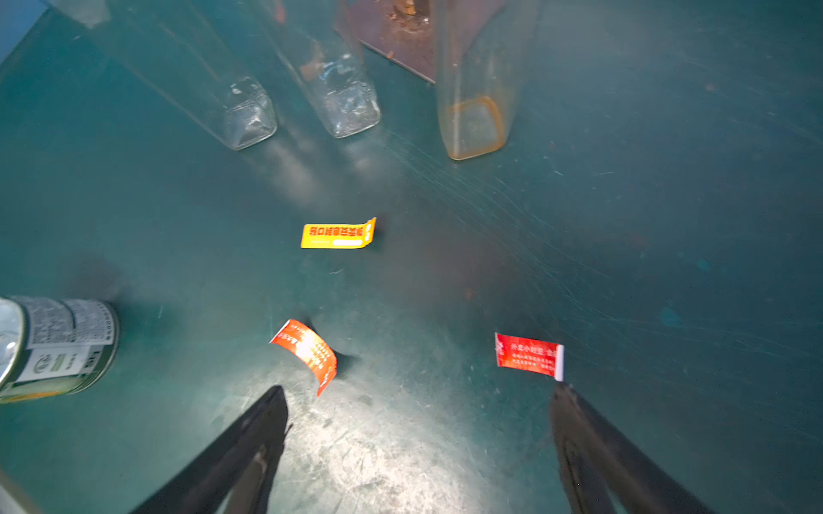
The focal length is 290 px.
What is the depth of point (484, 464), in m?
0.203
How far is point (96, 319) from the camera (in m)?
0.253
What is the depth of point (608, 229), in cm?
23.4
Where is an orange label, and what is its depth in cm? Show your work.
Pixel: (295, 336)
Edges: (283, 327), (331, 379)
Span in pixels = sqrt((331 - 283)^2 + (379 - 327)^2) = 71 px
Physical span ≈ 5.7 cm
Distance = focal length * physical span / span in pixels = 290 * 5.7 / 71 = 23.3 cm
